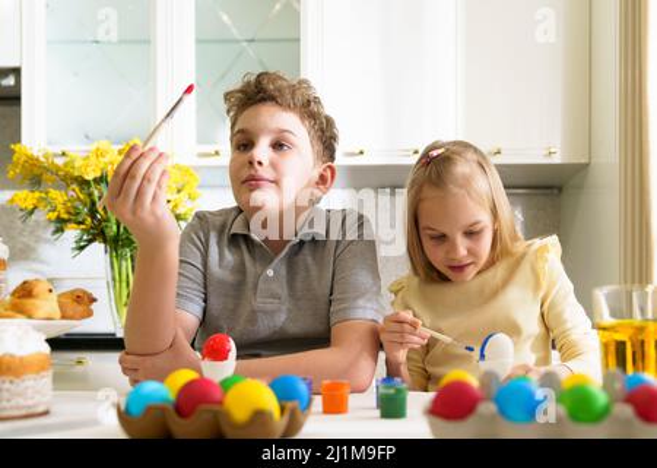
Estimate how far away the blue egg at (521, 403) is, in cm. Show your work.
Endpoints: (493, 399), (544, 399)
Physical size ~ 3.8 cm
Apparent size = 544 - 493 = 51 px
Focal length ~ 820 px
Distance from the camera = focal length * physical size / apparent size = 820 * 3.8 / 51 = 61.1 cm
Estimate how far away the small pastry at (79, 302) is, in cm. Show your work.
Endpoints: (57, 300), (97, 300)
Physical size ~ 8.4 cm
Apparent size = 97 - 57 = 40 px
Distance from the camera = focal length * physical size / apparent size = 820 * 8.4 / 40 = 172.2 cm
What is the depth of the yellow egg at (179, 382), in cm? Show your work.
Endpoints: (172, 397), (199, 373)
Physical size ~ 3.2 cm
Apparent size = sqrt((199 - 172)**2 + (397 - 373)**2) = 36 px
Distance from the camera = focal length * physical size / apparent size = 820 * 3.2 / 36 = 72.9 cm
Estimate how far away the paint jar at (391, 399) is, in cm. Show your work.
Endpoints: (393, 385), (393, 419)
Physical size ~ 3.5 cm
Apparent size = 419 - 385 = 34 px
Distance from the camera = focal length * physical size / apparent size = 820 * 3.5 / 34 = 84.4 cm
